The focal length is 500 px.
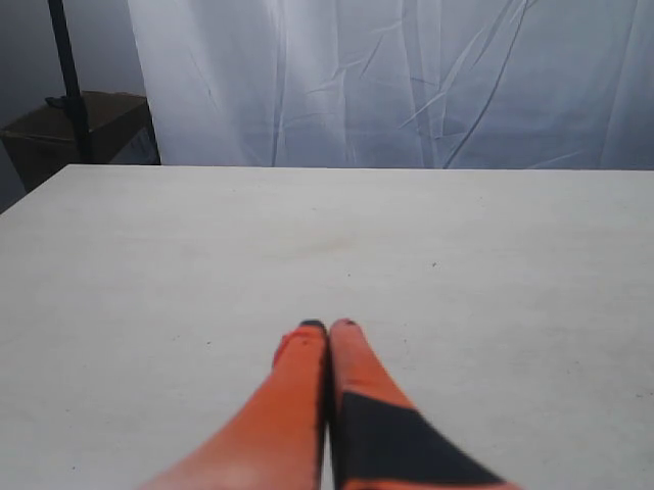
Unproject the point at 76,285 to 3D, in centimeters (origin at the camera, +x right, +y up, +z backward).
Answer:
(-23.0, -5.8, -46.7)

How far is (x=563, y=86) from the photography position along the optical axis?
2.470 ft

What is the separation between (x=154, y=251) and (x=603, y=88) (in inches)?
26.33

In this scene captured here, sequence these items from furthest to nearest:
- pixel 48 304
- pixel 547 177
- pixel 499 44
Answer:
pixel 499 44 > pixel 547 177 > pixel 48 304

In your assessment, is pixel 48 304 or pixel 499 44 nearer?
pixel 48 304

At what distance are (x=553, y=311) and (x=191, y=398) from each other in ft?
0.966

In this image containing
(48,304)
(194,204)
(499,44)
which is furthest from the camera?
(499,44)

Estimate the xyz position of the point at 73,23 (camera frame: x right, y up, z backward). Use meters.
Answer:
(-0.446, 0.351, -0.898)

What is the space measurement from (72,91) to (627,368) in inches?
31.70

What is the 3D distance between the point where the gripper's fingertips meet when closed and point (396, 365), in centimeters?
26.7

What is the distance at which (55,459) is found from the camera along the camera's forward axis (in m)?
0.311

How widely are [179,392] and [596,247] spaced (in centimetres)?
41.3

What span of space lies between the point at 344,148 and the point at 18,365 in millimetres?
559

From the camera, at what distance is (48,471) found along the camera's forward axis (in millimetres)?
305

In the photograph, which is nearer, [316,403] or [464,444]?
[316,403]

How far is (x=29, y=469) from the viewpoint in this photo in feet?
1.003

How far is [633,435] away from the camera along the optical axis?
317mm

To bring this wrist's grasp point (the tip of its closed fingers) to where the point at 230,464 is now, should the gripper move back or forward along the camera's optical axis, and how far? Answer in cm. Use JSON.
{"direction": "back", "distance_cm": 5.7}

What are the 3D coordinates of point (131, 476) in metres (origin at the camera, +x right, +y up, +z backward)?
(-0.115, -0.150, -0.301)

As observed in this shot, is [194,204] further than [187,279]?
Yes

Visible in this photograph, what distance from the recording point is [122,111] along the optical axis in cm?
91.6

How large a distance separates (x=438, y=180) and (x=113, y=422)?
18.40 inches

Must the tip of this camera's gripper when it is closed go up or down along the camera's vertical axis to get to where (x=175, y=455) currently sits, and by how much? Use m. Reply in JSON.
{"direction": "down", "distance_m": 0.112}

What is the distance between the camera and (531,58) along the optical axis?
740 mm

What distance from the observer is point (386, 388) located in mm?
87

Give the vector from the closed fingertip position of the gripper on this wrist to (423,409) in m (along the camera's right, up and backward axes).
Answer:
(0.064, -0.093, -0.217)

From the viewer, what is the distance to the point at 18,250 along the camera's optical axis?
0.520 meters
